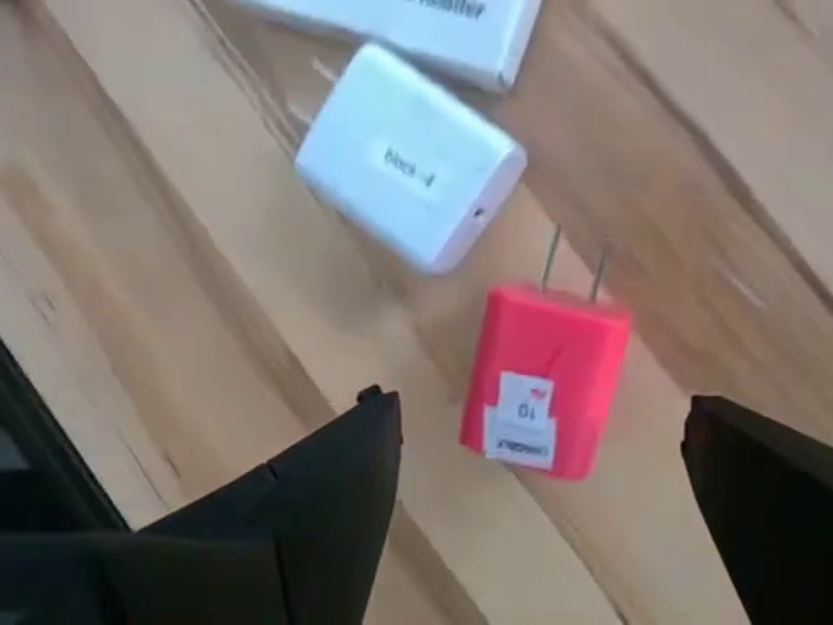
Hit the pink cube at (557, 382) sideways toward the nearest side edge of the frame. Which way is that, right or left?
Right.

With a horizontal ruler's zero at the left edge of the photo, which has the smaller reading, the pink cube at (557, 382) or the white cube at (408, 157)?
The white cube.

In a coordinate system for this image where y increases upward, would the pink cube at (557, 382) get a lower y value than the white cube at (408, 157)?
Yes.

